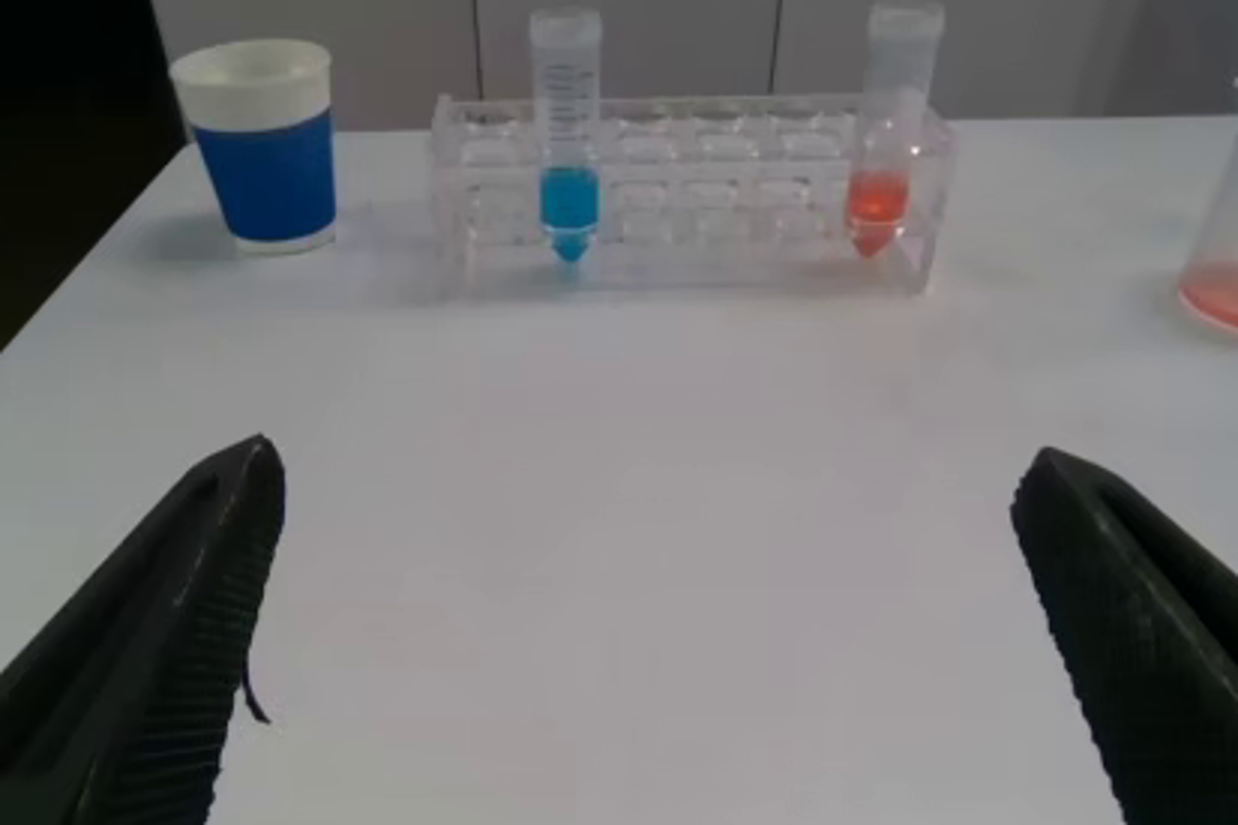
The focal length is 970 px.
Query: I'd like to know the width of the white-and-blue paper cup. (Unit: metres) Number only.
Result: 0.063
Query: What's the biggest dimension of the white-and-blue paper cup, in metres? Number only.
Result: 0.107
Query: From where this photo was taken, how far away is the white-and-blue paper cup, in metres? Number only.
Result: 0.493
